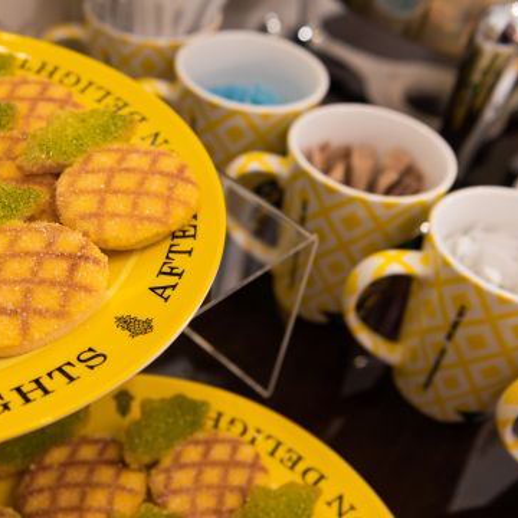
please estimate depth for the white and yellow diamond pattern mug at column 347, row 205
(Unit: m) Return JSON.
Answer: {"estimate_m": 0.447}
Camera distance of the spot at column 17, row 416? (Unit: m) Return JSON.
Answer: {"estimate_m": 0.309}
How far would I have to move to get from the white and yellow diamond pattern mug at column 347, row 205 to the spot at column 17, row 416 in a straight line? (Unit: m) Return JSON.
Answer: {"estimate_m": 0.201}
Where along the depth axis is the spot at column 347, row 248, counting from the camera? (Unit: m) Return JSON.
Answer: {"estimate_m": 0.462}
